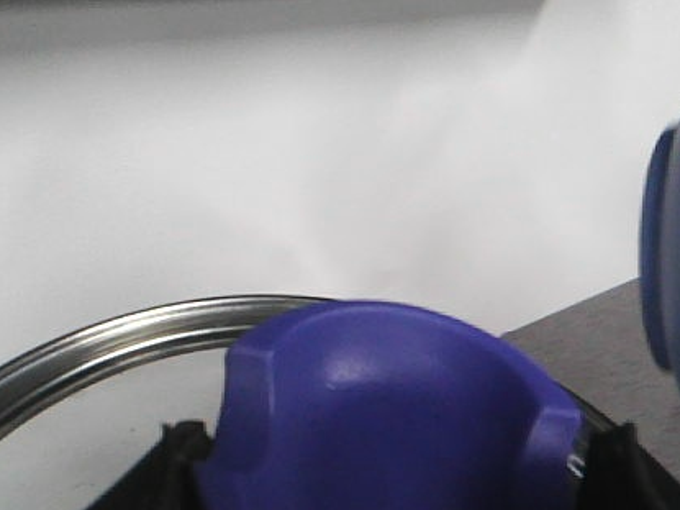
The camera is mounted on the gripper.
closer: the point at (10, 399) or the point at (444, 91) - the point at (10, 399)
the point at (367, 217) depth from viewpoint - 48 cm
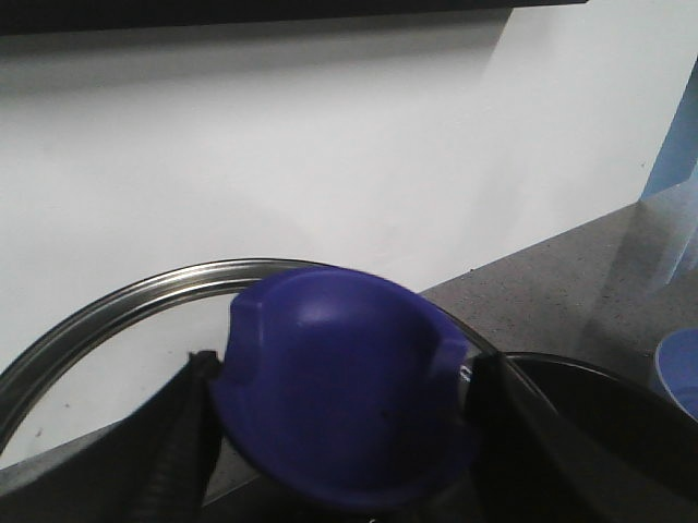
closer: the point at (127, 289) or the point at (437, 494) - the point at (437, 494)
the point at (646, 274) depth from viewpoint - 64 cm
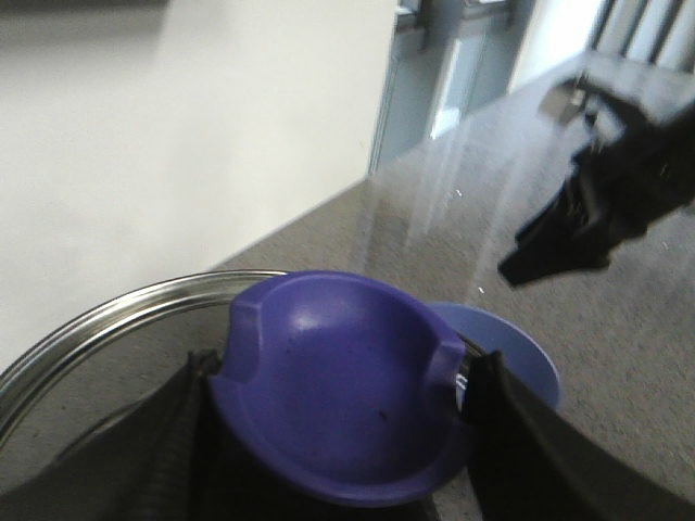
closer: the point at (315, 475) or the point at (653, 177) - the point at (315, 475)
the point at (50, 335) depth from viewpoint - 17 cm
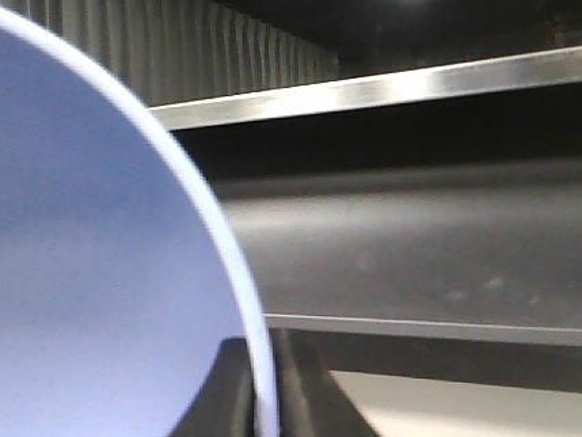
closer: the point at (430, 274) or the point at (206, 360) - the point at (206, 360)
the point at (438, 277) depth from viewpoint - 31 cm
